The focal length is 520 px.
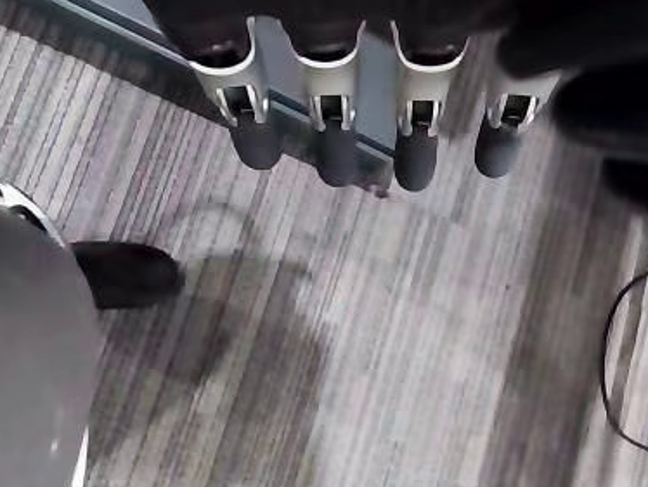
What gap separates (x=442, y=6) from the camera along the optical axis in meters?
0.07

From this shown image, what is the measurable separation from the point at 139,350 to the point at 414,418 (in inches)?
14.26

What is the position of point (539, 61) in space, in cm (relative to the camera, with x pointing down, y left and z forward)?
(-2.5, -3.0, 7.2)

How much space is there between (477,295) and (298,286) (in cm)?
27.4

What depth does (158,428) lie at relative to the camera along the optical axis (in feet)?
1.98

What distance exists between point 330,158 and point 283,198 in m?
0.53

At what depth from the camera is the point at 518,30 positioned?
70mm

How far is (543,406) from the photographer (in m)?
0.77

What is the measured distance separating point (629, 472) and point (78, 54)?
3.214ft

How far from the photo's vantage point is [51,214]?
22.98 inches

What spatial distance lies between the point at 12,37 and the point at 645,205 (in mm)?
659

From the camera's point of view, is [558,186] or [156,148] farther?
[558,186]

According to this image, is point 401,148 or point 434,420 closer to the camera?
point 401,148

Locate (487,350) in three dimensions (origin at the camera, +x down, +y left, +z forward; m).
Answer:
(0.160, -0.245, 0.752)

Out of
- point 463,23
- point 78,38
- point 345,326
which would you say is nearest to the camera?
point 463,23

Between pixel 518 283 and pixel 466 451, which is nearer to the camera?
pixel 466 451

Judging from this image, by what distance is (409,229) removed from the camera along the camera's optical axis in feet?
2.43

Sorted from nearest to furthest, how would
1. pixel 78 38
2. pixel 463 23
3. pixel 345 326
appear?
pixel 463 23 < pixel 78 38 < pixel 345 326

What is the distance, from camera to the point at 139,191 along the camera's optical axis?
61.2 cm

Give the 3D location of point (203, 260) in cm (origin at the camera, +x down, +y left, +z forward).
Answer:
(2.3, 13.9, 64.6)

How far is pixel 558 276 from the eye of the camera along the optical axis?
0.81 meters

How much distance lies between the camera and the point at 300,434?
0.65m

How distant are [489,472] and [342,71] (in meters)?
0.74
